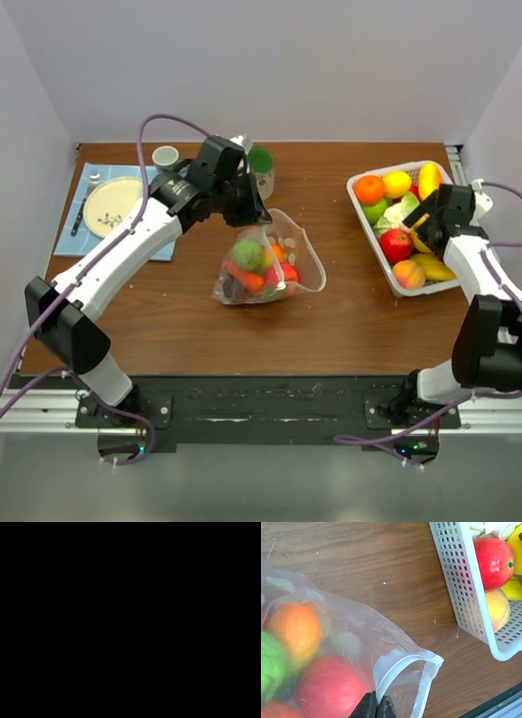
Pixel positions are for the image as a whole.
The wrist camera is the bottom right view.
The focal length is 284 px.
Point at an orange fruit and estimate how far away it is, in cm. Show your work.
Pixel: (296, 628)
Edge pixels: (281, 642), (319, 619)
Size in the image = √((319 - 281)² + (642 - 619)²) = 44 px
Actual size ≈ 4.0 cm
Depth = focal length × actual size / size in the image = 284 × 4.0 / 44 = 25.8 cm
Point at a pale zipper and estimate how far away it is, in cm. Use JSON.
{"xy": [392, 670], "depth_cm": 13.7}
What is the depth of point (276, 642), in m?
0.259
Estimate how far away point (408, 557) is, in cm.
42.8
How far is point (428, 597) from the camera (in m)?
0.463
